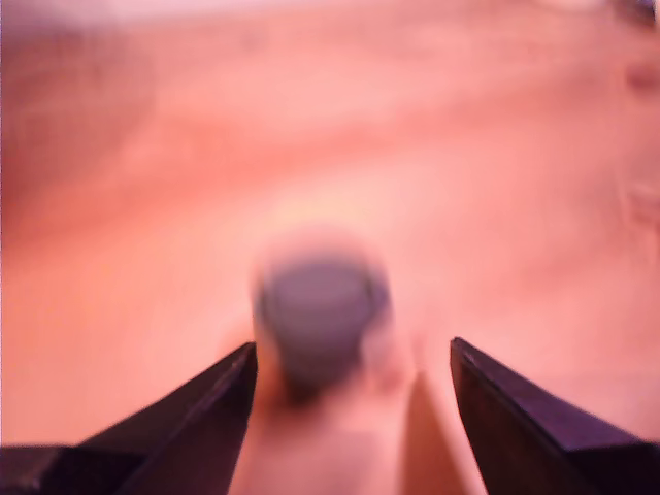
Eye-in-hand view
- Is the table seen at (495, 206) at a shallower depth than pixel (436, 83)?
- Yes
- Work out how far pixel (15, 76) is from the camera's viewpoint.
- 12.2 inches
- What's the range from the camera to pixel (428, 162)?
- 9.5 inches
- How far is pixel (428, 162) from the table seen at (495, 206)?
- 1.8 inches
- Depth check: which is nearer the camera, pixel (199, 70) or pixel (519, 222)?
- Pixel (519, 222)
